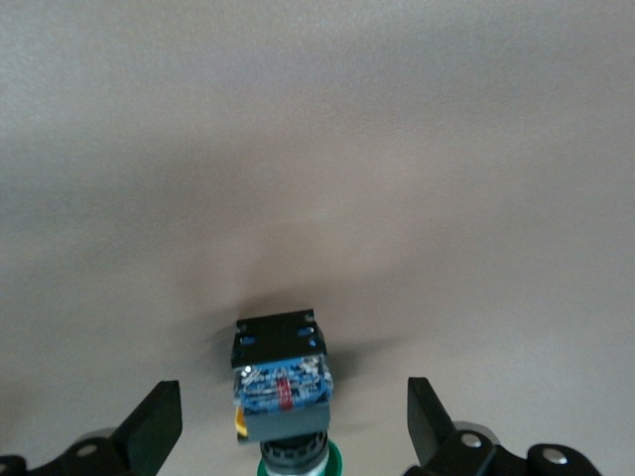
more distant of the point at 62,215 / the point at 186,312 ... The point at 186,312.
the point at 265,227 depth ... 0.142 m.
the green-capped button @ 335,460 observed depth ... 0.173 m.
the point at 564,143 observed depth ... 0.146 m.
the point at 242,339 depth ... 0.147 m.
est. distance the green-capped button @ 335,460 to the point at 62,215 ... 0.150 m.
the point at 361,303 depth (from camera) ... 0.162 m.
